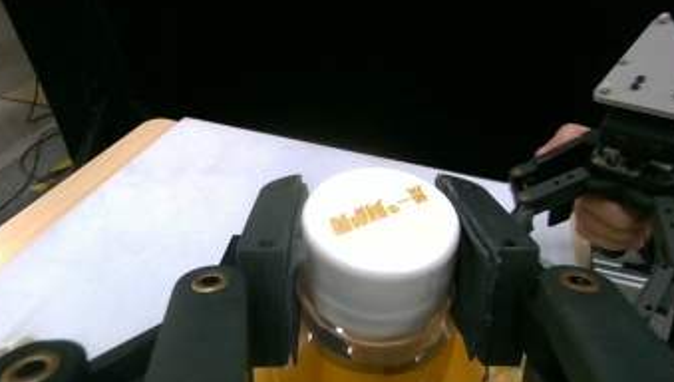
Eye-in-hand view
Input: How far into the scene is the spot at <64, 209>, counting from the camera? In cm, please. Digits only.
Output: 46
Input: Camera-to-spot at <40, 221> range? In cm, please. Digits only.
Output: 45
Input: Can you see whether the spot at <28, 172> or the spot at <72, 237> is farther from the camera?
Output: spot at <28, 172>
